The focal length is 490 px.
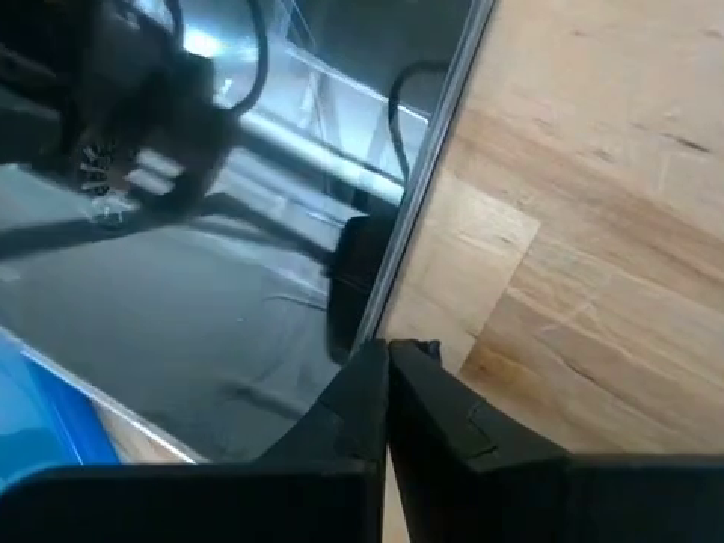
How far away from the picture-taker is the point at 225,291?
0.141 m

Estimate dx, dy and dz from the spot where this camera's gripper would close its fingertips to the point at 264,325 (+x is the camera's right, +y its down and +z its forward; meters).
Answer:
(-0.034, -0.004, 0.028)

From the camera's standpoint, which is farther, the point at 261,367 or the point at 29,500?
the point at 261,367

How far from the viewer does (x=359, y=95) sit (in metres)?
0.112

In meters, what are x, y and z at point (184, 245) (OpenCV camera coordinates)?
(-0.053, -0.008, 0.143)

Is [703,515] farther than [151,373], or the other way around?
[151,373]

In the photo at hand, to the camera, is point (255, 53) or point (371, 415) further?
point (255, 53)

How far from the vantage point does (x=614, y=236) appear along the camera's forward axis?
101mm

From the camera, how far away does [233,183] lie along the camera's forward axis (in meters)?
0.132

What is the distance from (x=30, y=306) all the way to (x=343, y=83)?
5.90 inches

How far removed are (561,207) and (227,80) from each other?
0.088 meters

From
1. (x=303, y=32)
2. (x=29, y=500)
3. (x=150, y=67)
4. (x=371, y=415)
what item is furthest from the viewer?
(x=150, y=67)

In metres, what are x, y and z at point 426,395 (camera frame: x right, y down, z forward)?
(0.010, 0.019, 0.075)

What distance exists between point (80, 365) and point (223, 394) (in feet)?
0.219

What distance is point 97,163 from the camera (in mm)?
150

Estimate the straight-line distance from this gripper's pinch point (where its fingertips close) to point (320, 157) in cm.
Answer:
5.0

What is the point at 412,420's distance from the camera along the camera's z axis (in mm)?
78

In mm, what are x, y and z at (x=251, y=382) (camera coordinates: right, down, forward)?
(-33, 33, 142)

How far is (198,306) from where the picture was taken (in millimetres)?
146

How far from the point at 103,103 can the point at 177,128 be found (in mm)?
31

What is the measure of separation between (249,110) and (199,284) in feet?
0.175

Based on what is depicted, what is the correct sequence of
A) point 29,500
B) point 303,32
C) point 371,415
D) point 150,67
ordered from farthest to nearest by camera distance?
point 150,67 > point 303,32 > point 371,415 > point 29,500

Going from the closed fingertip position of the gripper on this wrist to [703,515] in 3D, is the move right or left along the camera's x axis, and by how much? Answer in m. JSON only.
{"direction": "right", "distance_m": 0.019}

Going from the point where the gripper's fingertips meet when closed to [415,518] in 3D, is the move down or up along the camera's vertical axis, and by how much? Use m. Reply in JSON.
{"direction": "down", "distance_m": 0.021}

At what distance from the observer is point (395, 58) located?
0.351ft

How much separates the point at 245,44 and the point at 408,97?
4.6 cm

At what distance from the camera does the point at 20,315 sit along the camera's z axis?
182 millimetres
